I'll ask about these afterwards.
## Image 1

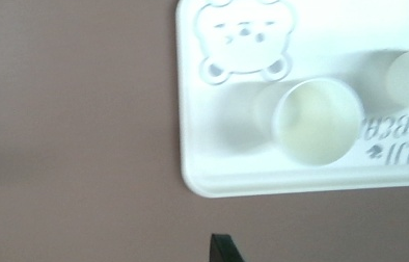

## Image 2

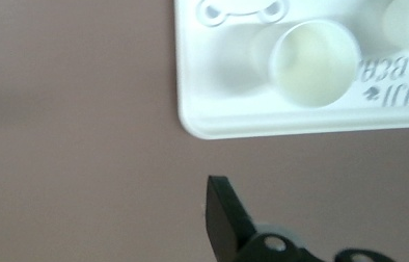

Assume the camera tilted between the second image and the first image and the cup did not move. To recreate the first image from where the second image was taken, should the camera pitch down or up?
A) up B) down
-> A)
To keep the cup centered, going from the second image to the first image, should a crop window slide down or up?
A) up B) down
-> B)
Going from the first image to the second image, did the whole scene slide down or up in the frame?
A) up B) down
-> A)
